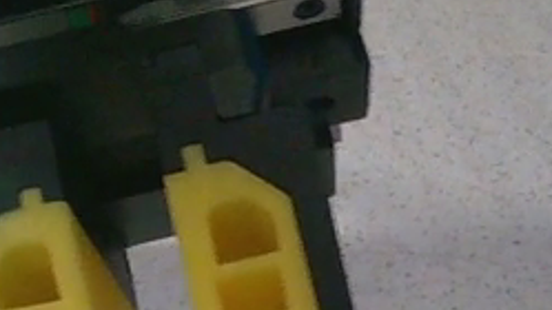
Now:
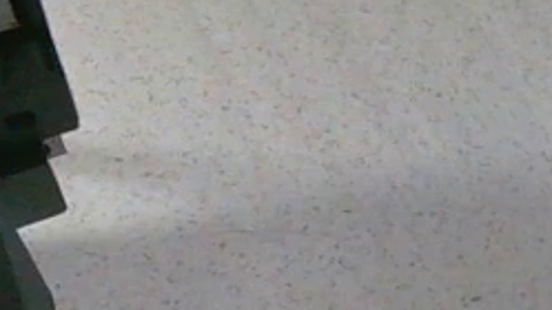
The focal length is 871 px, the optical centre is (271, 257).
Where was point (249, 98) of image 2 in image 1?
[421, 125]
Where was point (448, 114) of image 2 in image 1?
out of view
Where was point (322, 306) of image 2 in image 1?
out of view
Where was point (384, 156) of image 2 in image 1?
out of view
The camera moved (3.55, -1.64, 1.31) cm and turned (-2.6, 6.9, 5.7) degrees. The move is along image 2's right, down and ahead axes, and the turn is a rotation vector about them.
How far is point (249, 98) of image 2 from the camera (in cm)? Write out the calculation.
Same point in image 1: (421, 125)
Lens distortion: small
Corrected for the turn = (421, 125) rotated by (2.6, -6.9, -5.7) degrees = (300, 77)
Parallax in x = 300 - 249 = 51 px
Pixels from centre = 300 - 271 = 29 px
Depth = (focal length × move right - pixels from centre × move ahead) / parallax = (871 × 3.55 - 29 × 1.31) / 51 = (3092.05 - 37.99) / 51 = 3054.06 / 51 = 59.9 cm
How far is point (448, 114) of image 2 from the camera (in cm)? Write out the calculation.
Same point in image 1: out of view, so can't triangulate
Depth ≈ 55.6 cm
